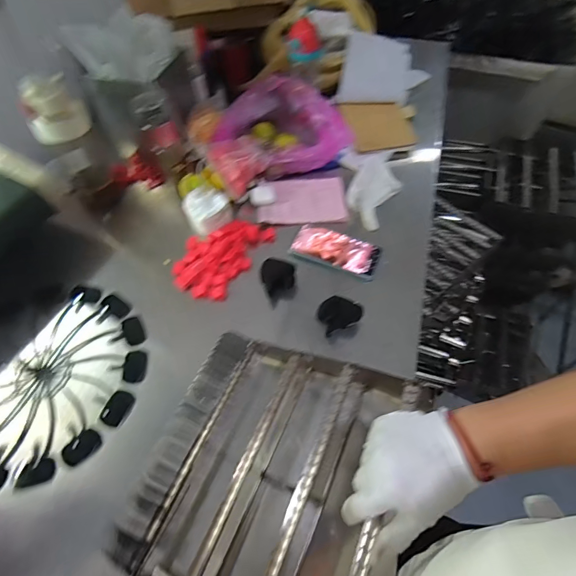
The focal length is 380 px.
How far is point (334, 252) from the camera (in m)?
0.694
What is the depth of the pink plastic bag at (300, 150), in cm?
80.8
